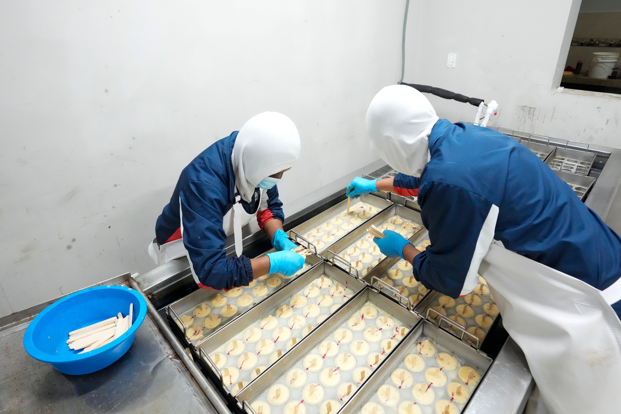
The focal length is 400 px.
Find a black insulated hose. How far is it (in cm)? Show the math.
Position in the image: (445, 94)
Edge pixels: (400, 82), (484, 101)
Size in pixels = sqrt((484 - 400)^2 + (101 - 82)^2) = 86 px
Physical size ≈ 53.5 cm
Distance = focal length * physical size / size in pixels = 400 * 53.5 / 86 = 248.8 cm
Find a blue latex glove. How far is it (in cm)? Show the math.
Position in the image: (392, 244)
Edge pixels: (373, 237), (404, 246)
Size in pixels = sqrt((404 - 373)^2 + (246 - 237)^2) = 32 px
Physical size ≈ 11.8 cm
Distance = focal length * physical size / size in pixels = 400 * 11.8 / 32 = 147.5 cm
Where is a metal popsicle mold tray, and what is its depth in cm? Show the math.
Position in the image: (275, 326)
Edge pixels: (212, 370), (348, 275)
Size in pixels = sqrt((348 - 212)^2 + (370 - 275)^2) = 166 px
Physical size ≈ 53.1 cm
Distance = focal length * physical size / size in pixels = 400 * 53.1 / 166 = 128.0 cm
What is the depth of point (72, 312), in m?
1.03
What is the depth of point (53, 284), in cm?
188.3
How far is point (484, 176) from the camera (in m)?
1.07
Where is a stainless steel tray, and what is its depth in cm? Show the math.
Position in the image: (266, 311)
Edge pixels: (206, 367), (344, 272)
Size in pixels = sqrt((344 - 206)^2 + (367 - 272)^2) = 168 px
Physical size ≈ 54.3 cm
Distance = focal length * physical size / size in pixels = 400 * 54.3 / 168 = 129.3 cm
